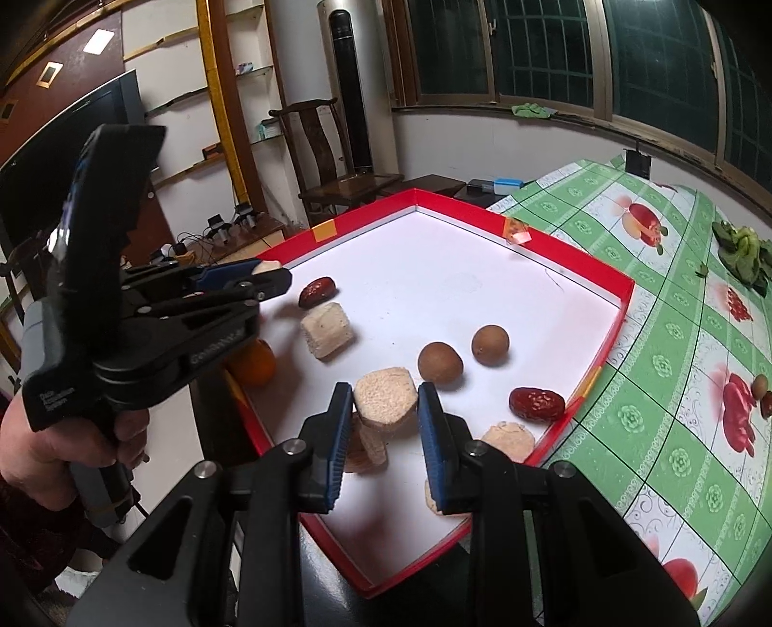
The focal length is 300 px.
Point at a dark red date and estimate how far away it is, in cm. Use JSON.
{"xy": [531, 403], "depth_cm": 12.5}
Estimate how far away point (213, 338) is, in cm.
10.6
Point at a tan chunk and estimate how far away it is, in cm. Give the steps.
Pixel: (325, 325)
Edge pixels: (306, 340), (347, 317)
Size in pixels = sqrt((347 - 306)^2 + (340 - 317)^2) = 47 px
Actual size ≈ 2.8 cm
Depth = focal length * actual size / size in pixels = 300 * 2.8 / 47 = 17.9 cm
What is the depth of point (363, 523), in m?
0.107
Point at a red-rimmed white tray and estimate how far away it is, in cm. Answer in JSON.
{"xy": [422, 268], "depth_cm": 24.3}
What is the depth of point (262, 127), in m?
1.388
